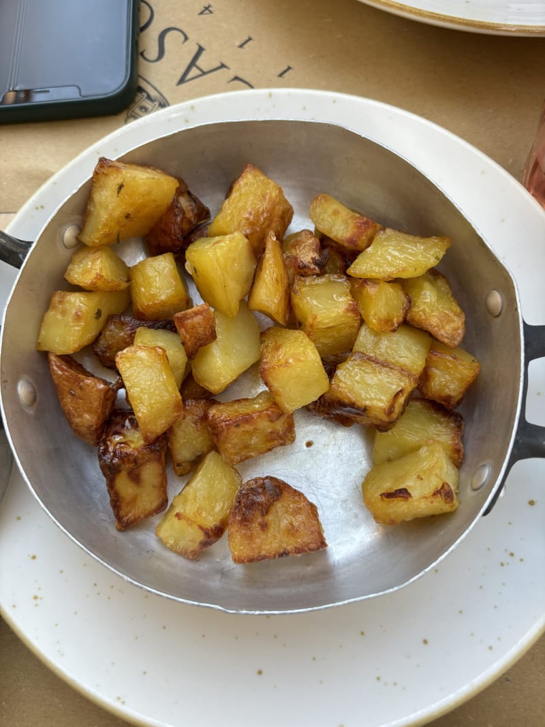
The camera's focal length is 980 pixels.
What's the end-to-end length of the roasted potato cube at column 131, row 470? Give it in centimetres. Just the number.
3.5
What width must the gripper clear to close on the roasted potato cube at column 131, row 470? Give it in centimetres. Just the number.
1.9
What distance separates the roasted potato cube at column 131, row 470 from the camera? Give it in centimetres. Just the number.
30.0
